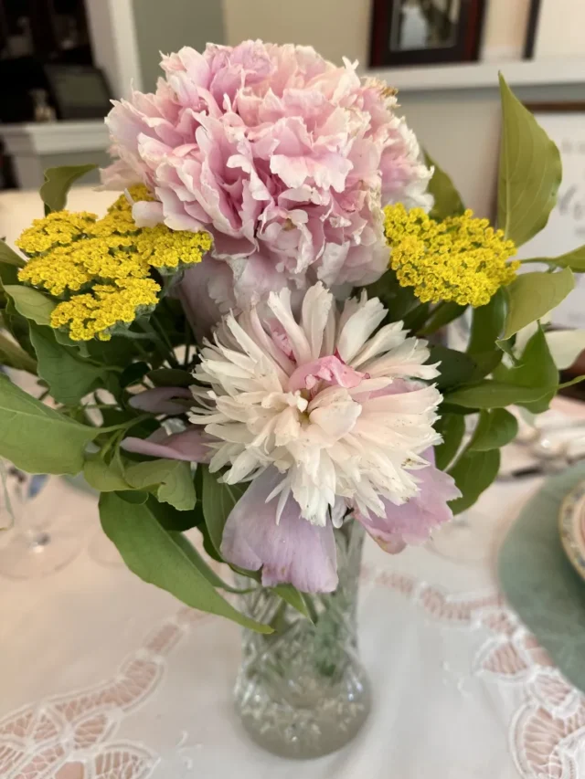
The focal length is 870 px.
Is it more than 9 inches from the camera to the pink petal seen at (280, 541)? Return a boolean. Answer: True
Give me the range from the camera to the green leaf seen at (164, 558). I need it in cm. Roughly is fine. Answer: The depth is 41 centimetres.
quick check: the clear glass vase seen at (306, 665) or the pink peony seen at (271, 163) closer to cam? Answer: That's the pink peony.
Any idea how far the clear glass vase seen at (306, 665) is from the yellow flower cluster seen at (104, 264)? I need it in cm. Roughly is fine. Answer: Best guess: 29 centimetres.
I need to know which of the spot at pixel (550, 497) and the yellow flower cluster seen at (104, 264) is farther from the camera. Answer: The spot at pixel (550, 497) is more distant.
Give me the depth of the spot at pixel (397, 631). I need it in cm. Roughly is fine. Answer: Estimated at 61 centimetres.
